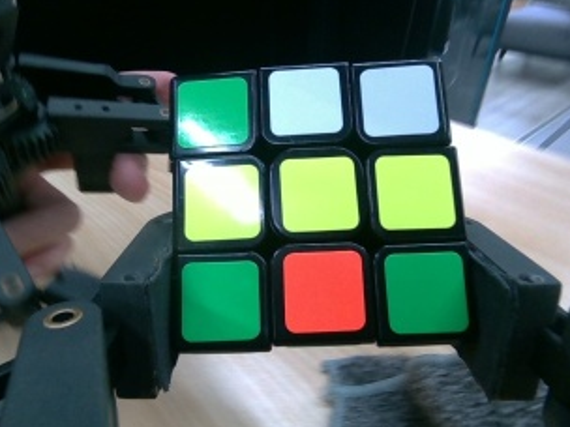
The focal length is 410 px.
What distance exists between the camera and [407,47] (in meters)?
1.26

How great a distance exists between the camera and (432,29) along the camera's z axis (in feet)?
4.21

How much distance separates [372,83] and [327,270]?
0.04 meters

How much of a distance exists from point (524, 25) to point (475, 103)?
117.5 cm

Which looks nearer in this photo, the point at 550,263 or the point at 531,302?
the point at 531,302

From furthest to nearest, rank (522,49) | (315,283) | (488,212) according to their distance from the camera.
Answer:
(522,49)
(488,212)
(315,283)

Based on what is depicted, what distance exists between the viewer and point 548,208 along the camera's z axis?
1.152 feet

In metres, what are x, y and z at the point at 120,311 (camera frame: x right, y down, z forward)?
(-0.029, 0.017, 0.071)

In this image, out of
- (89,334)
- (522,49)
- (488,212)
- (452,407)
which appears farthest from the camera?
(522,49)

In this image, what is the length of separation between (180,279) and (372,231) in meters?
0.04

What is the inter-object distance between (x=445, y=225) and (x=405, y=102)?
2.8cm

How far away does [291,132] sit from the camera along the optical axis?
0.09m

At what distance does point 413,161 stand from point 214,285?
0.159 feet

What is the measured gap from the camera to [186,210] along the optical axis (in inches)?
3.37

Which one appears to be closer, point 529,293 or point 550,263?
point 529,293

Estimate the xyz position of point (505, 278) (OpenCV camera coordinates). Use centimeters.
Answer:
(4.0, 1.2, 7.4)

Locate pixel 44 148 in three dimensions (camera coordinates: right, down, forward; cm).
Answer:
(-9.2, -2.5, 15.2)

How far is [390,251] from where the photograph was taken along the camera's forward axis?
83 mm

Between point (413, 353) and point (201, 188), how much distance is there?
0.609 feet

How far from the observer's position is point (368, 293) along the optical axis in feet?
0.27

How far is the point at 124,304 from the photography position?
71 millimetres

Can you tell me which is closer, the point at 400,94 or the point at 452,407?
the point at 400,94

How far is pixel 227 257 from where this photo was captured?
83 mm
